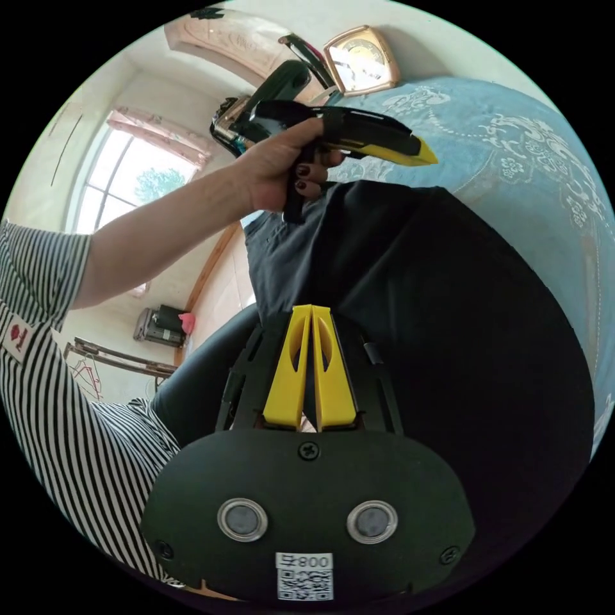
600cm — is the spot at x=215, y=320 closer than that to the camera?
Answer: Yes
Checking: how far is the spot at x=324, y=221 from my camera right now? (in cm) Roughly is fine. Just the number.
Answer: 26
How much distance separates the camera from the spot at x=200, y=172? (in cm) Roughly is fine. Just the number.
Answer: 209
Find the distance between the spot at x=369, y=319 and the camera. (in cm) Roughly is fine. Just the number.
Answer: 20
